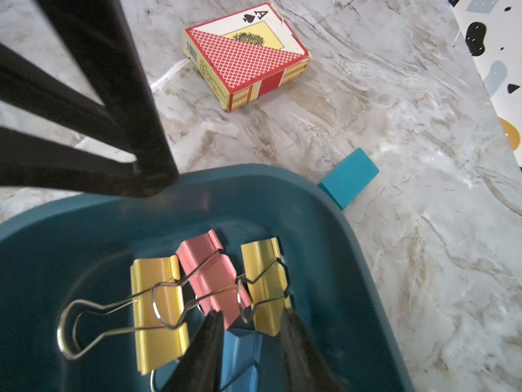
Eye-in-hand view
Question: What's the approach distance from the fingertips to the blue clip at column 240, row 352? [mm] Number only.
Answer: 9

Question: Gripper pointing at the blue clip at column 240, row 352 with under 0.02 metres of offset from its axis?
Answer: Nope.

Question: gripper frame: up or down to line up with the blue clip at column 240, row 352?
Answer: down

